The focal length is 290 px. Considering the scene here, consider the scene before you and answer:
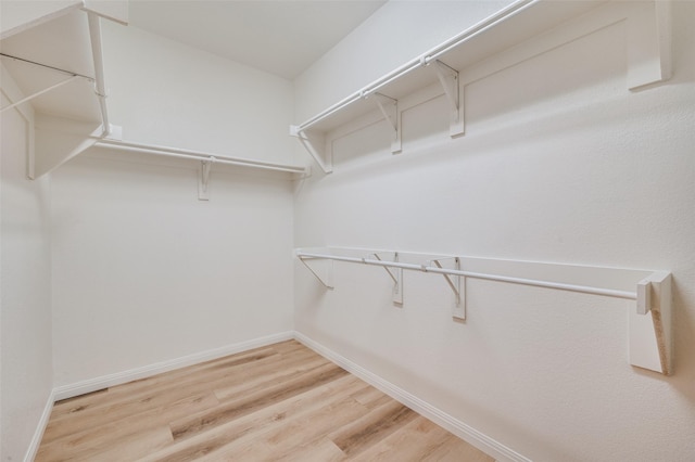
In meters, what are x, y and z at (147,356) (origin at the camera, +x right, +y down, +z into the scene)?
(-1.53, 0.96, 2.22)

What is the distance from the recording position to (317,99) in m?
2.62

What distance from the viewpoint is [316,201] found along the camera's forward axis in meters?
2.65

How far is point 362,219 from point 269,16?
62.8 inches

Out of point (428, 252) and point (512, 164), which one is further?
point (428, 252)

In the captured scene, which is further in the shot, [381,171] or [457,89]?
[381,171]

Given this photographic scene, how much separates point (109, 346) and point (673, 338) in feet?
9.96

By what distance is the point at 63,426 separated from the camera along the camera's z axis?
1.65 m

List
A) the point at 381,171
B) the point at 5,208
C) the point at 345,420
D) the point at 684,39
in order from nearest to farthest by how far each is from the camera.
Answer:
the point at 684,39, the point at 5,208, the point at 345,420, the point at 381,171

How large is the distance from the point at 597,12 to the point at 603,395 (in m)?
1.43

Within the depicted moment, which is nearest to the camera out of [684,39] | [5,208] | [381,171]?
[684,39]

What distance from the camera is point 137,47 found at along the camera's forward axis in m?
2.18

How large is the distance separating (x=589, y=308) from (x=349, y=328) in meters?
1.55

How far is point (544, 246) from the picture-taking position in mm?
1241

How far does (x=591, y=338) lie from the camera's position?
112 cm

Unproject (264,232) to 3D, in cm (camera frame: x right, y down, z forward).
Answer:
(-80, 2, 280)

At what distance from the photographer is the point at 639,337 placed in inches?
39.6

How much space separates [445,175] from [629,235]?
803 millimetres

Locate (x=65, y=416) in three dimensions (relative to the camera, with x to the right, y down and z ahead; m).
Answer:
(-1.68, 1.11, 1.74)

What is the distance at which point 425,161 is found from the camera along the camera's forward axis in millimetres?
1711

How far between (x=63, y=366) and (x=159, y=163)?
1.52 meters

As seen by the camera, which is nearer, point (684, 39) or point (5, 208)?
point (684, 39)

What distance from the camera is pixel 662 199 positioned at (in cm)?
98
